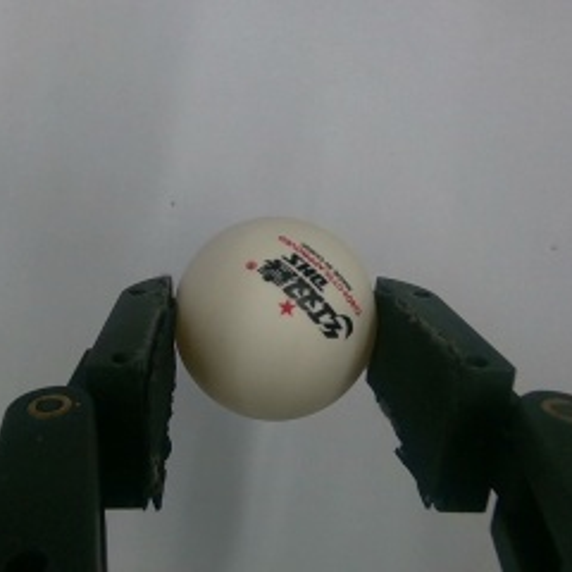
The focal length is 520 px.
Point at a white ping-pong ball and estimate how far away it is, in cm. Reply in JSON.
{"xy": [275, 318], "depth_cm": 7.9}
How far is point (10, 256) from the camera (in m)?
0.199
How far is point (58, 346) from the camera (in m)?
0.195
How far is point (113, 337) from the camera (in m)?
0.080
